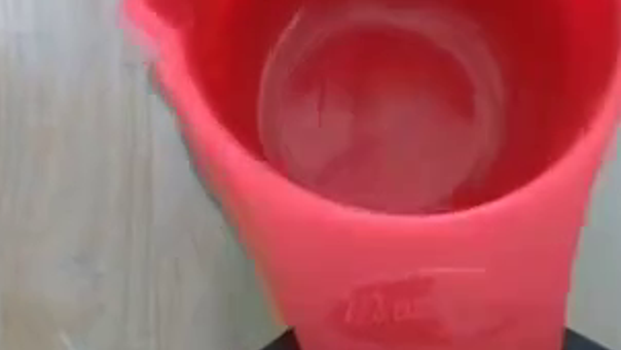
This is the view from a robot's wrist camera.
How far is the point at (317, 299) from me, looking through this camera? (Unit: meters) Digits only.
0.083

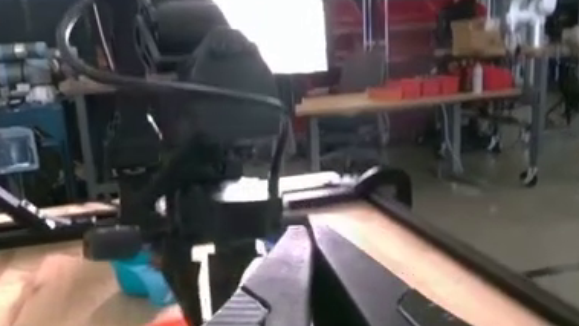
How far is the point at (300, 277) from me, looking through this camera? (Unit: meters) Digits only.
0.079

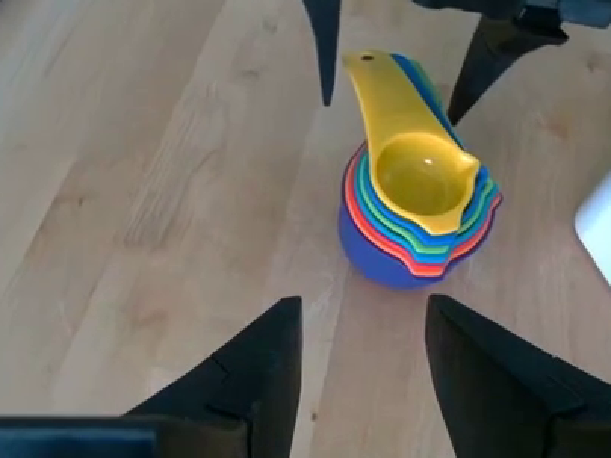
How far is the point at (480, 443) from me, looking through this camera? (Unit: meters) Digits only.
0.077

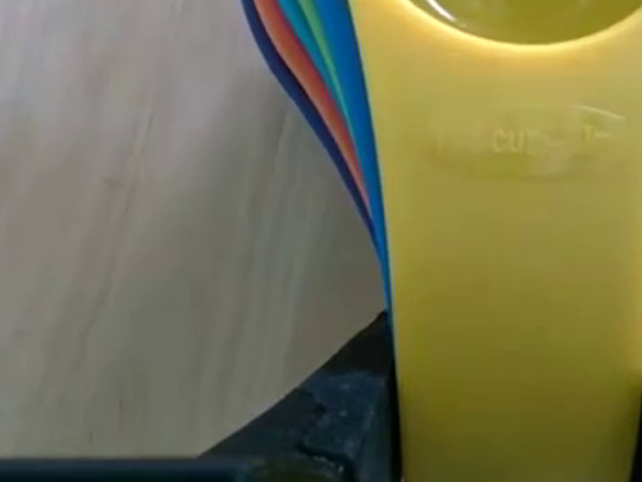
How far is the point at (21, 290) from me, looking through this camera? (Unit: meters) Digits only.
0.156

